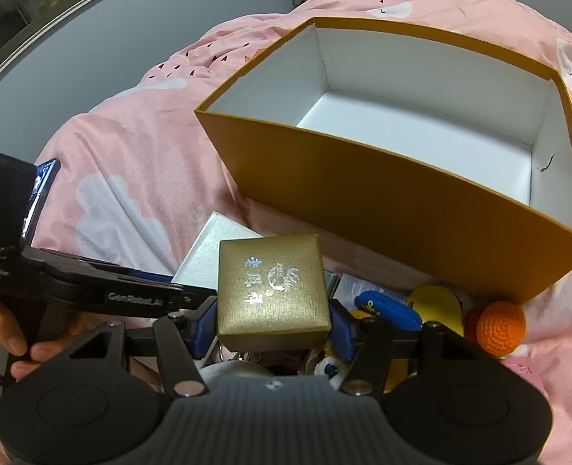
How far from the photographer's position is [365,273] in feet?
0.779

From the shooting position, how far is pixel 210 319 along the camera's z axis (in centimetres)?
11.6

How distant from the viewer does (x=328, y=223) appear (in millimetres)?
247

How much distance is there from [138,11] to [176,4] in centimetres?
21.7

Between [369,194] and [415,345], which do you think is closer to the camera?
[415,345]

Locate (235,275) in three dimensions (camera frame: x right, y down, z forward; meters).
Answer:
(-0.025, 0.021, 0.138)

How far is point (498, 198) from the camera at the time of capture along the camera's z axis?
11.7 centimetres

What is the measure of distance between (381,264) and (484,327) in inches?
4.09

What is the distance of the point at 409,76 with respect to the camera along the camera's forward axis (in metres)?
0.288

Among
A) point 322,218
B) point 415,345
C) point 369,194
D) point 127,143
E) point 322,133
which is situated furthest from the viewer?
point 127,143

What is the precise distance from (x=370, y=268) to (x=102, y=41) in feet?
4.479

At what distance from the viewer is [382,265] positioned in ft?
0.773

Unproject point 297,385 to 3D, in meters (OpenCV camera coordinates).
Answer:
(0.003, 0.034, 0.057)

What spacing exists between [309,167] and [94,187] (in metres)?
0.230

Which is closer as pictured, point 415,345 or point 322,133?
point 415,345

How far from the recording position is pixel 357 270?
0.240 m

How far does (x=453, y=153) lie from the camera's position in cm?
26.9
